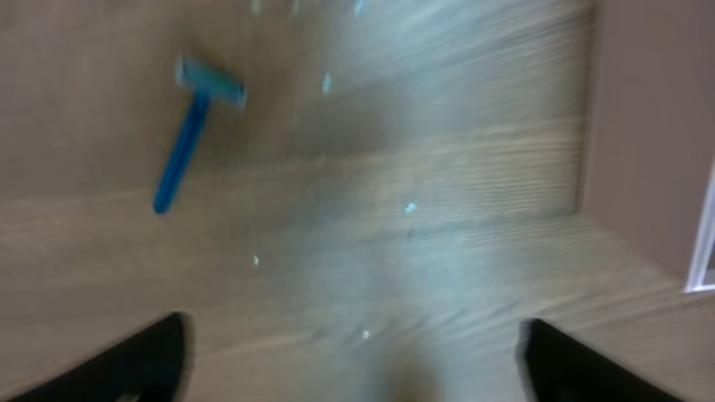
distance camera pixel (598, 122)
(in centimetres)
approximately 24.8 cm

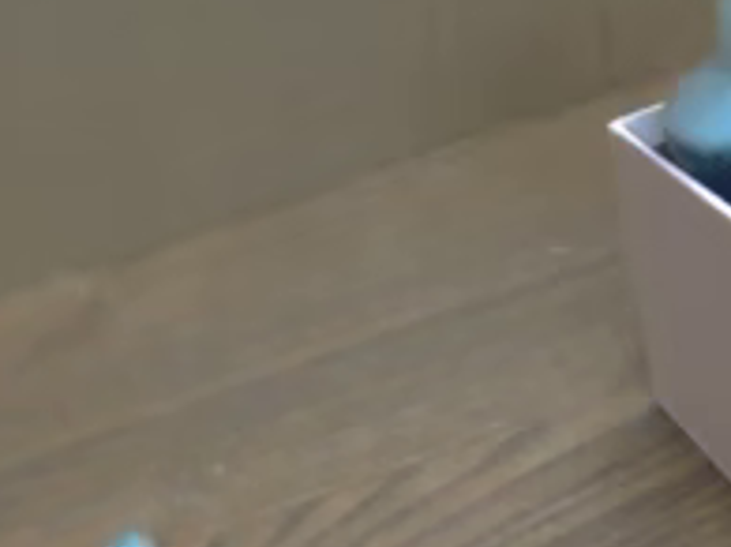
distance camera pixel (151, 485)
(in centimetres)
approximately 43.5 cm

